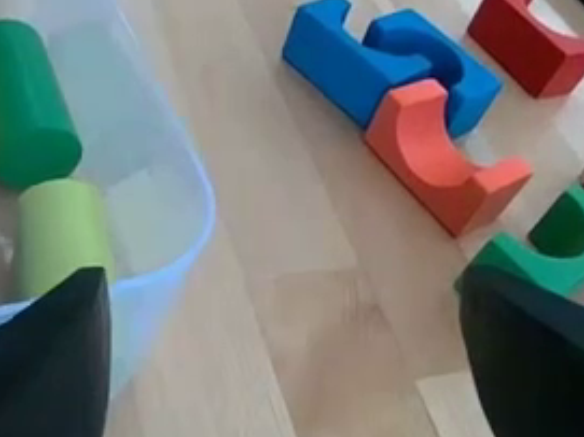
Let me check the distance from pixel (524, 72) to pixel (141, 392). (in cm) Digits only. 27
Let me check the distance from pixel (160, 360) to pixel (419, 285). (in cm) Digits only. 11
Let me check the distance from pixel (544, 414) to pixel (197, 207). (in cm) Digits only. 10
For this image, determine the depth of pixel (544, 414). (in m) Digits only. 0.09
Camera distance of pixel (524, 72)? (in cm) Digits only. 38
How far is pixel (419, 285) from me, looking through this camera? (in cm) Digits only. 27
